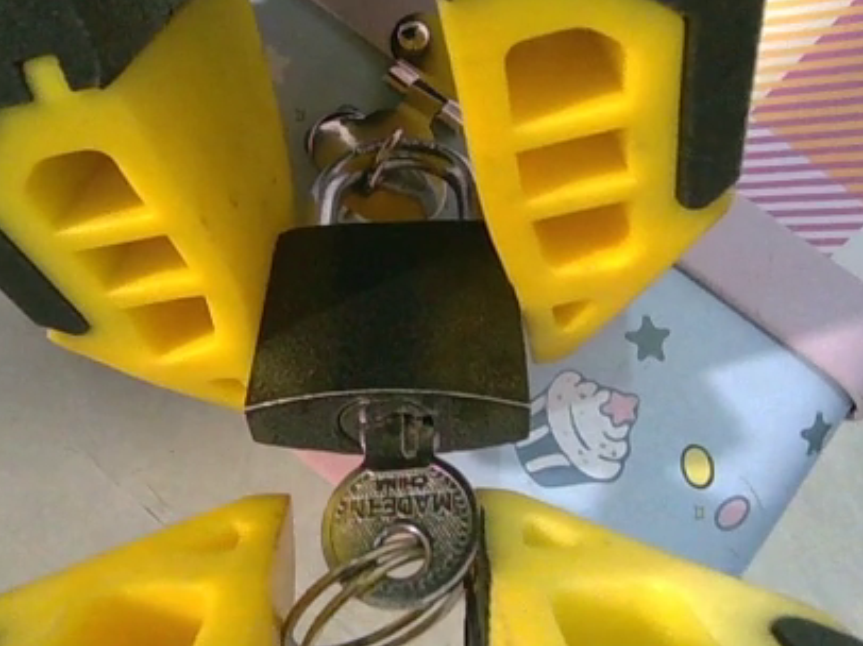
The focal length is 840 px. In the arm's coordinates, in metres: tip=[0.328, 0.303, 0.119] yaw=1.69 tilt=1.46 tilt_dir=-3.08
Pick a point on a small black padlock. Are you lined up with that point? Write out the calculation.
Small black padlock: at (385, 336)
Going straight down, the gripper lands at: (377, 536)
Offset right in the image ≈ -0.009 m
Offset up in the image ≈ 0.012 m
Image right, in the arm's axes = (cos(yaw), sin(yaw)) = (cos(1.69), sin(1.69)) = (-0.119, 0.993)
Image up, in the arm's axes = (-sin(yaw), cos(yaw)) = (-0.993, -0.119)
Move = offset right × image right + offset up × image up = -0.009 × (-0.119, 0.993) + 0.012 × (-0.993, -0.119) = (-0.011, -0.010) m
New position = tip + move = (0.328, 0.303) + (-0.011, -0.010) = (0.317, 0.293) m
Distance to move = √((-0.011)² + (-0.010)²) = 0.015 m
Lined up (within 0.02 m)? 0.015 < 0.02, so yes
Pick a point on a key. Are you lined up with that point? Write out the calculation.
Key: at (407, 528)
Going straight down, the gripper lands at: (377, 536)
Offset right in the image ≈ -0.002 m
Offset up in the image ≈ -0.006 m
Image right, in the arm's axes = (cos(yaw), sin(yaw)) = (cos(1.69), sin(1.69)) = (-0.119, 0.993)
Image up, in the arm's axes = (-sin(yaw), cos(yaw)) = (-0.993, -0.119)
Move = offset right × image right + offset up × image up = -0.002 × (-0.119, 0.993) + (-0.006) × (-0.993, -0.119) = (0.006, -0.001) m
New position = tip + move = (0.328, 0.303) + (0.006, -0.001) = (0.334, 0.302) m
Distance to move = √(0.006² + (-0.001)²) = 0.006 m
Lined up (within 0.02 m)? 0.006 < 0.02, so yes
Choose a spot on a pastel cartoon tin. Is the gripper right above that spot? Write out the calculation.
Pastel cartoon tin: at (694, 432)
Going straight down, the gripper lands at: (377, 536)
Offset right in the image ≈ 0.048 m
Offset up in the image ≈ 0.028 m
Image right, in the arm's axes = (cos(yaw), sin(yaw)) = (cos(1.69), sin(1.69)) = (-0.119, 0.993)
Image up, in the arm's axes = (-sin(yaw), cos(yaw)) = (-0.993, -0.119)
Move = offset right × image right + offset up × image up = 0.048 × (-0.119, 0.993) + 0.028 × (-0.993, -0.119) = (-0.034, 0.044) m
New position = tip + move = (0.328, 0.303) + (-0.034, 0.044) = (0.294, 0.347) m
Distance to move = √((-0.034)² + 0.044²) = 0.056 m
Lined up (within 0.02 m)? 0.056 ≥ 0.02, so no
